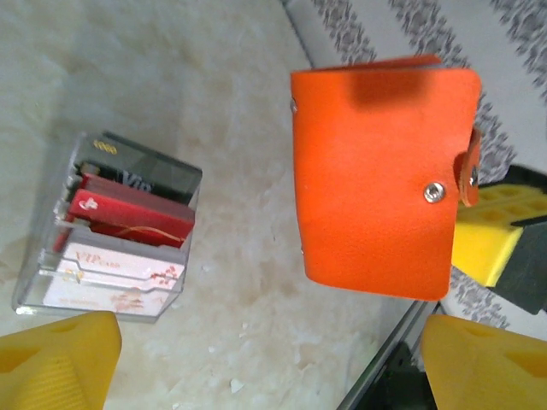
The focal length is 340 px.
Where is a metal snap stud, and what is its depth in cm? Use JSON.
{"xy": [433, 192], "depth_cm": 14.3}
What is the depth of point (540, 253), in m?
0.156
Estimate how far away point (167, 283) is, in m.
0.270
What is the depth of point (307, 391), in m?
0.378
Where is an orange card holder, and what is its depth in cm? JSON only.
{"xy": [388, 141], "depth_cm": 14.3}
